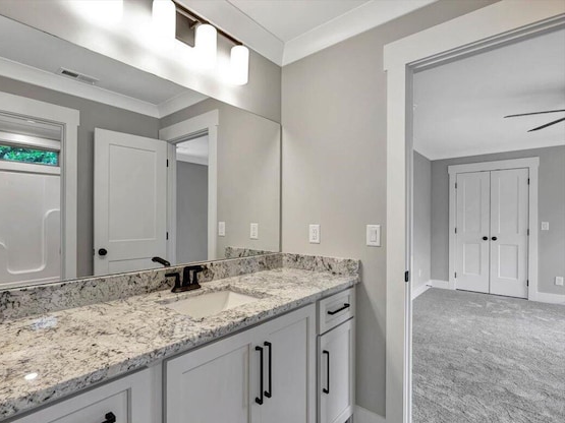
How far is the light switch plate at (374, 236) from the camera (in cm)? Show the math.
Endpoints: (373, 224), (373, 246)
True size ≈ 12.8 cm
Apparent size = 246 - 224 = 22 px
Focal length ≈ 300 px
Depth = focal length * true size / apparent size = 300 * 12.8 / 22 = 174.5 cm
